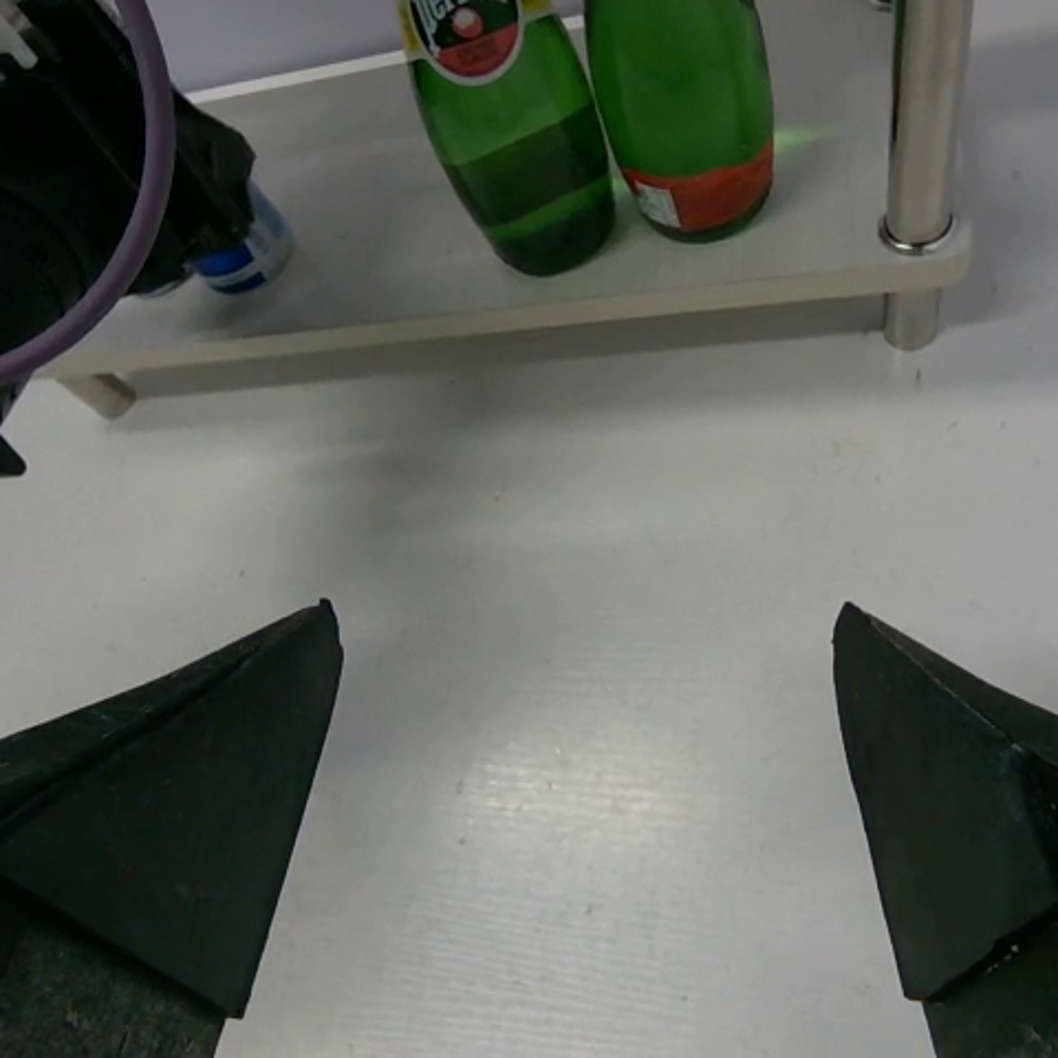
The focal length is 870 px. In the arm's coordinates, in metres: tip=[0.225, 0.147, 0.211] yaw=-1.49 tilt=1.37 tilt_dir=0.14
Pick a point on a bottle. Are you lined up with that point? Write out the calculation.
Bottle: pixel (510, 111)
Where the gripper would land, going straight down: (753, 821)
Offset right in the picture ≈ -0.051 m
Offset up in the picture ≈ 0.229 m
Picture right, in the arm's axes = (cos(yaw), sin(yaw)) = (cos(-1.49), sin(-1.49)) = (0.081, -0.997)
Picture up, in the arm's axes = (-sin(yaw), cos(yaw)) = (0.997, 0.081)
Move = offset right × picture right + offset up × picture up = -0.051 × (0.081, -0.997) + 0.229 × (0.997, 0.081) = (0.224, 0.069) m
Goal = tip + move = (0.225, 0.147) + (0.224, 0.069) = (0.449, 0.216) m
Length of the move = √(0.224² + 0.069²) = 0.234 m
Lined up (within 0.02 m)? 0.234 ≥ 0.02, so no
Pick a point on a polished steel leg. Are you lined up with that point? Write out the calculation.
Polished steel leg: pixel (926, 199)
Where the gripper would land, going straight down: (753, 821)
Offset right in the picture ≈ 0.093 m
Offset up in the picture ≈ 0.208 m
Picture right, in the arm's axes = (cos(yaw), sin(yaw)) = (cos(-1.49), sin(-1.49)) = (0.081, -0.997)
Picture up, in the arm's axes = (-sin(yaw), cos(yaw)) = (0.997, 0.081)
Move = offset right × picture right + offset up × picture up = 0.093 × (0.081, -0.997) + 0.208 × (0.997, 0.081) = (0.215, -0.076) m
Goal = tip + move = (0.225, 0.147) + (0.215, -0.076) = (0.440, 0.071) m
Length of the move = √(0.215² + (-0.076)²) = 0.228 m
Lined up (within 0.02 m)? 0.228 ≥ 0.02, so no
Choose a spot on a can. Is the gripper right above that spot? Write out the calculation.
Can: pixel (250, 265)
Where the gripper would land, going straight down: (753, 821)
Offset right in the picture ≈ -0.219 m
Offset up in the picture ≈ 0.260 m
Picture right, in the arm's axes = (cos(yaw), sin(yaw)) = (cos(-1.49), sin(-1.49)) = (0.081, -0.997)
Picture up, in the arm's axes = (-sin(yaw), cos(yaw)) = (0.997, 0.081)
Move = offset right × picture right + offset up × picture up = -0.219 × (0.081, -0.997) + 0.260 × (0.997, 0.081) = (0.241, 0.239) m
Goal = tip + move = (0.225, 0.147) + (0.241, 0.239) = (0.466, 0.386) m
Length of the move = √(0.241² + 0.239²) = 0.339 m
Lined up (within 0.02 m)? 0.339 ≥ 0.02, so no
